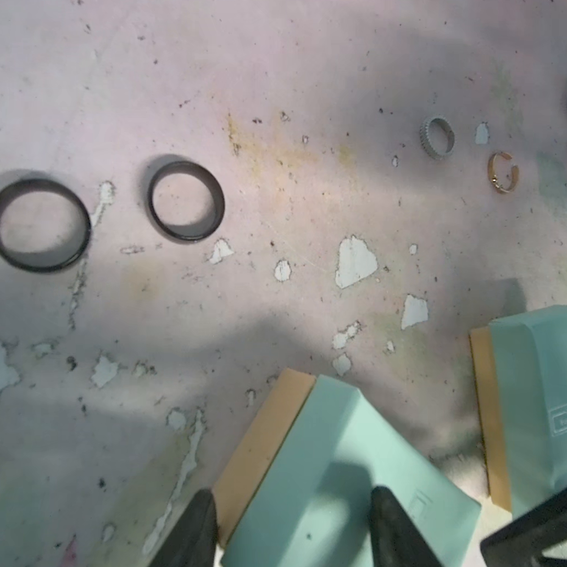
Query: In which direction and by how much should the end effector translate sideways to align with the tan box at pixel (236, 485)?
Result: Left by 1.6 centimetres
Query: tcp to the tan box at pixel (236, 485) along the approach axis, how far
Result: 0.7 centimetres
